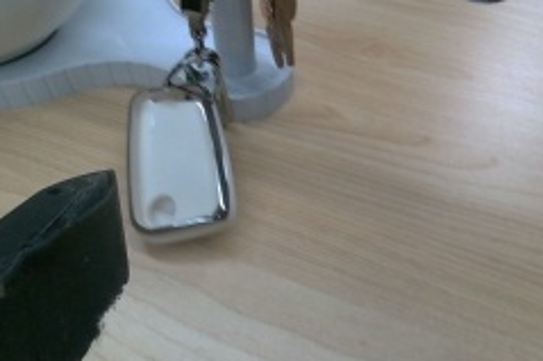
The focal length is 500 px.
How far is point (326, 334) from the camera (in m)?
0.176
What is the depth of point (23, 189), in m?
0.211
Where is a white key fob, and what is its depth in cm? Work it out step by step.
Pixel: (180, 175)
Edge pixels: (131, 168), (228, 158)
Apparent size = sqrt((228 - 131)^2 + (168 - 158)^2) = 98 px
Real size ≈ 3.9 cm
Depth = focal length * real size / apparent size = 500 * 3.9 / 98 = 19.9 cm
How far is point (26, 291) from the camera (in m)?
0.061
